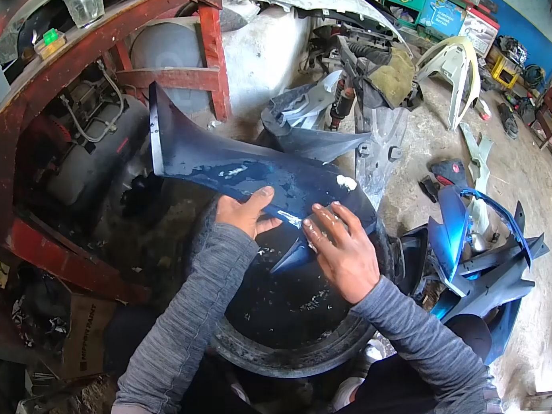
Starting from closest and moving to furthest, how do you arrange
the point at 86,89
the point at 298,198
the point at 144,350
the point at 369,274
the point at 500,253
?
the point at 144,350, the point at 369,274, the point at 298,198, the point at 86,89, the point at 500,253

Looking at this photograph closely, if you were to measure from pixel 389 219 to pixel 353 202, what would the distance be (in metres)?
0.476

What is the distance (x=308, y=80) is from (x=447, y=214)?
99.5 cm

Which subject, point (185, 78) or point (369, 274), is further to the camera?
point (185, 78)

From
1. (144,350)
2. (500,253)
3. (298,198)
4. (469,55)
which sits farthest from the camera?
(469,55)

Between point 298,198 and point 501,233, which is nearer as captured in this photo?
point 298,198

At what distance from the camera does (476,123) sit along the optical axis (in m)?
1.120

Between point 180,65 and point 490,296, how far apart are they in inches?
55.91

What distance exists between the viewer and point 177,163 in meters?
0.330

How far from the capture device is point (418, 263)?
72.6 centimetres

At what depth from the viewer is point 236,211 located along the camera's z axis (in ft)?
1.040

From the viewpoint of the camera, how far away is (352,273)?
30.2cm

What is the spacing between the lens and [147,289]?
2.049ft

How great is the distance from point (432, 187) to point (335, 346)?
779 mm

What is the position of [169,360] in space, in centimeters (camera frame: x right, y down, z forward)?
(-12.6, 17.8, 22.5)

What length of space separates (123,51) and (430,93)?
5.661 ft

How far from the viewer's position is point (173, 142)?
0.350 metres

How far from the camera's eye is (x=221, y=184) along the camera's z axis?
337 millimetres

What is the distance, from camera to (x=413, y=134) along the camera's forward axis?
1037 mm

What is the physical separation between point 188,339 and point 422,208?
937 mm

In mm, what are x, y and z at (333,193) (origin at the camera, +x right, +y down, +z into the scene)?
(98, -23, 408)

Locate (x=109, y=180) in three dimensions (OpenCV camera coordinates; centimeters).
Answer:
(-57.9, -9.3, 70.7)

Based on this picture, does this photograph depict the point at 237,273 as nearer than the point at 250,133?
Yes
